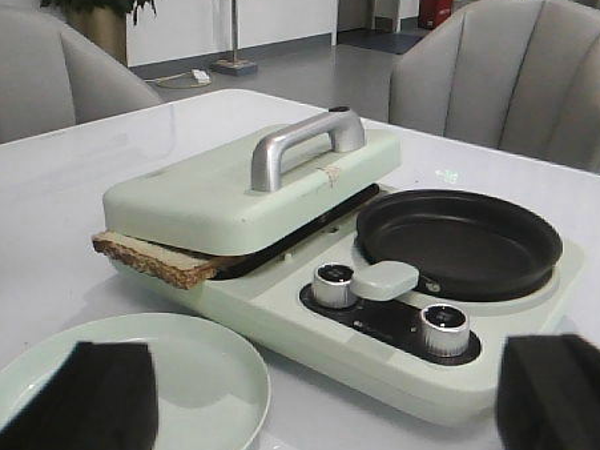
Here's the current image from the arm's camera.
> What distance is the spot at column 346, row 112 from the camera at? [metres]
0.558 metres
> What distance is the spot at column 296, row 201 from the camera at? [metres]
0.494 metres
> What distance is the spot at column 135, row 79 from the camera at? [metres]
1.116 metres
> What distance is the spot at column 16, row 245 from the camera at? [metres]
0.658 metres
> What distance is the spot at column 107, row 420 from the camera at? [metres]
0.086 metres
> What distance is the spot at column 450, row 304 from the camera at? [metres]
0.468 metres
